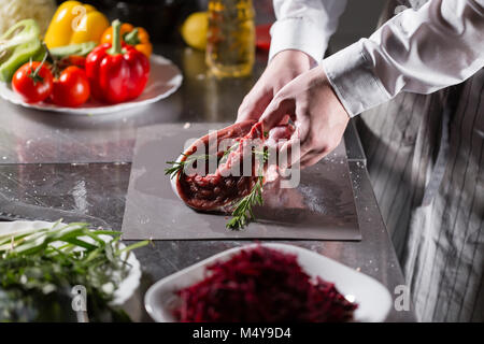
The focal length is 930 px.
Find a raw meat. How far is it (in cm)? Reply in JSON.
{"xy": [227, 167], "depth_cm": 120.1}
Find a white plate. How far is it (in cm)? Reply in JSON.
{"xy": [305, 259], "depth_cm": 105.7}
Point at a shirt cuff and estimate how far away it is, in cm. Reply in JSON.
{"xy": [355, 80], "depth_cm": 116.4}
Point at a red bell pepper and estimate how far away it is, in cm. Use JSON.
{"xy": [116, 70], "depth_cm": 146.9}
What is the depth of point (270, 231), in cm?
117.0
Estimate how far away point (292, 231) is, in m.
1.171
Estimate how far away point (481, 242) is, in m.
1.315
